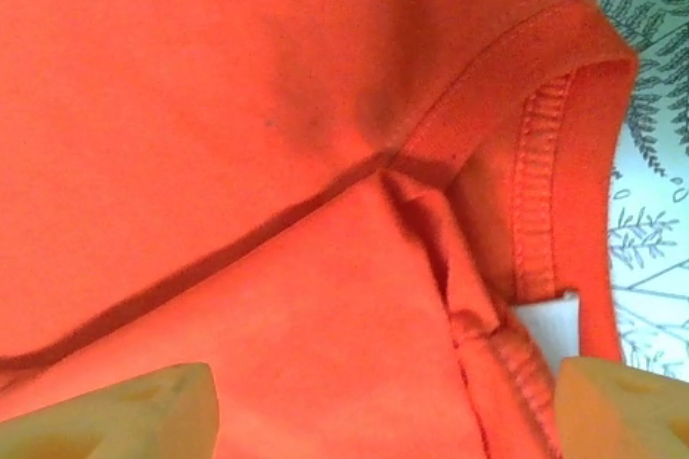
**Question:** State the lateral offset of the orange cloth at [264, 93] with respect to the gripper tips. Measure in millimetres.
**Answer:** Left by 39 millimetres.

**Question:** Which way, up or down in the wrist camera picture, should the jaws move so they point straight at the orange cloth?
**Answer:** Up.

